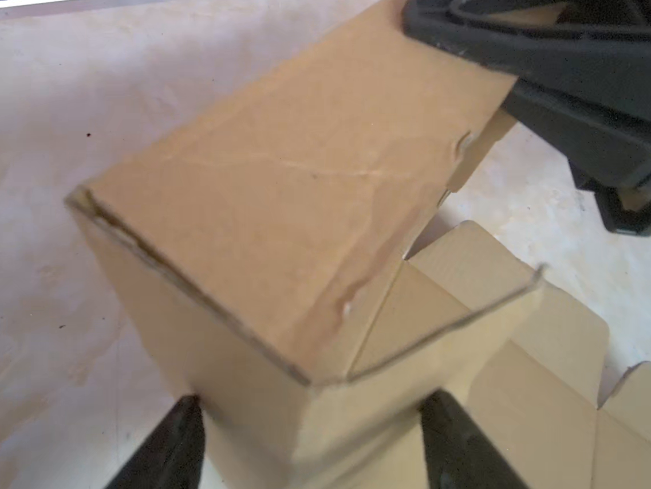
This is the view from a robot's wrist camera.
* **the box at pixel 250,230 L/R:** Left.
